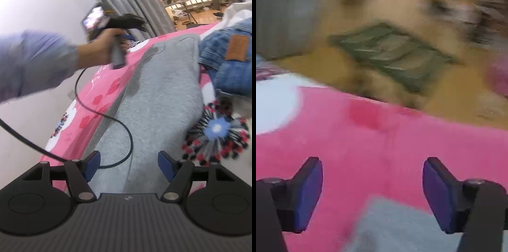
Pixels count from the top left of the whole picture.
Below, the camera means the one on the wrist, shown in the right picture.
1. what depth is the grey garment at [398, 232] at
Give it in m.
I'd estimate 0.249 meters.
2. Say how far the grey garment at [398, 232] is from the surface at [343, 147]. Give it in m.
Just about 0.089 meters.
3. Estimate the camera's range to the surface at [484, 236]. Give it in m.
Roughly 0.074 meters from the viewpoint.
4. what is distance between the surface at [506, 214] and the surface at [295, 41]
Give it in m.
I'd say 1.275 meters.
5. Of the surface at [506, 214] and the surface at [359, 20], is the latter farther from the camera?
Yes.
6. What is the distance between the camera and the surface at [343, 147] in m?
It's roughly 0.299 meters from the lens.
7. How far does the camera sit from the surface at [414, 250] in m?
Looks like 0.240 meters.
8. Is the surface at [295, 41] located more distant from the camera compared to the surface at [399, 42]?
Yes.
